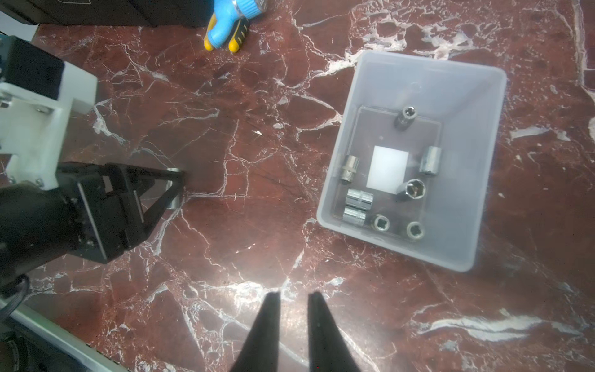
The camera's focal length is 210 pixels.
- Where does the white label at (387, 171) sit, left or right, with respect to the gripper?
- right
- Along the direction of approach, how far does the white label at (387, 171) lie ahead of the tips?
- roughly 14.8 centimetres
